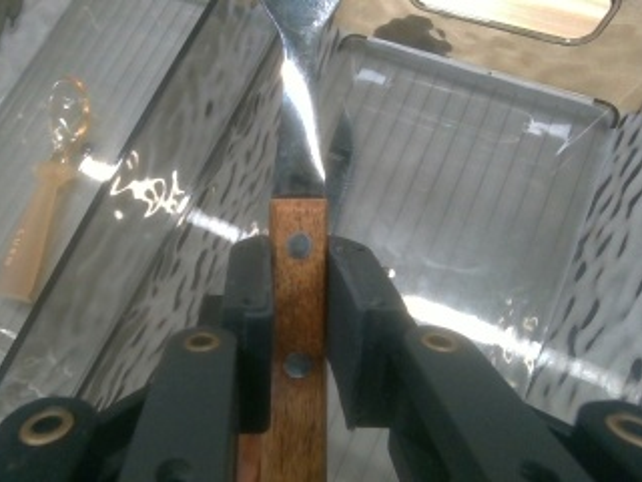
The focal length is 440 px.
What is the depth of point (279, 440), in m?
0.087
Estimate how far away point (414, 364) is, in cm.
6.5
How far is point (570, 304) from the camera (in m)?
0.183
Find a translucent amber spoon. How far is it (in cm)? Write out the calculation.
Location: (57, 171)
Edge pixels: (16, 297), (79, 81)
Apparent span = sqrt((79 - 16)**2 + (297 - 81)**2) = 225 px
Actual span ~ 13.7 cm
Depth = focal length * actual span / apparent span = 440 * 13.7 / 225 = 26.8 cm
